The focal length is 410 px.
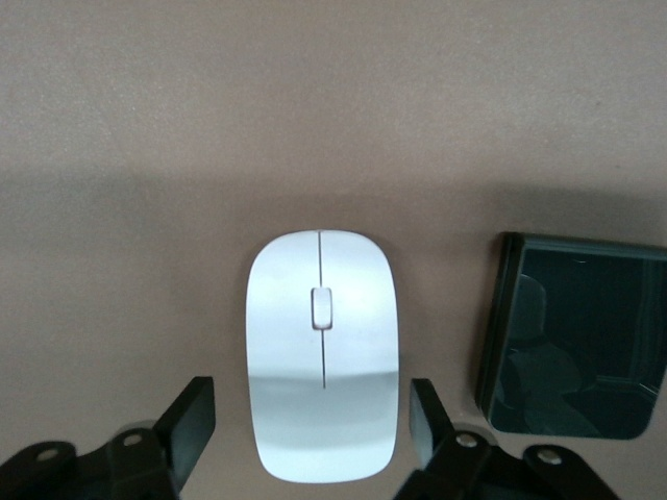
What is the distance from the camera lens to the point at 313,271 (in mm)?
143

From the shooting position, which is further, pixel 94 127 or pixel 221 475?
pixel 221 475

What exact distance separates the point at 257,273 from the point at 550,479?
10.4 cm

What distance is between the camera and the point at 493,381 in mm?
164

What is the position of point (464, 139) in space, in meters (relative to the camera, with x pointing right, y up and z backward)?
(0.049, 0.044, -0.154)

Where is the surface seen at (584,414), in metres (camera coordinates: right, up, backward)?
(0.103, -0.066, -0.166)

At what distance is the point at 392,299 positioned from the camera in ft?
0.483

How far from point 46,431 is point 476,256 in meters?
0.200

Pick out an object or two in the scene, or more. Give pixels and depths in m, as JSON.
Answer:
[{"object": "black phone", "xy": [574, 348], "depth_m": 0.159}, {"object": "white mouse", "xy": [322, 355], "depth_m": 0.146}]

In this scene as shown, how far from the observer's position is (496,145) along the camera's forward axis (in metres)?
0.155

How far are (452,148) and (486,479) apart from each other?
0.366 ft

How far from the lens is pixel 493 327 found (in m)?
0.166

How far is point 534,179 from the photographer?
6.23 inches

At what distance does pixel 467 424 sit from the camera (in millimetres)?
182

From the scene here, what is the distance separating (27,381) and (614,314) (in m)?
0.242

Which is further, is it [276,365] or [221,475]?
[221,475]

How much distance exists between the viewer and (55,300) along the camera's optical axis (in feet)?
0.532
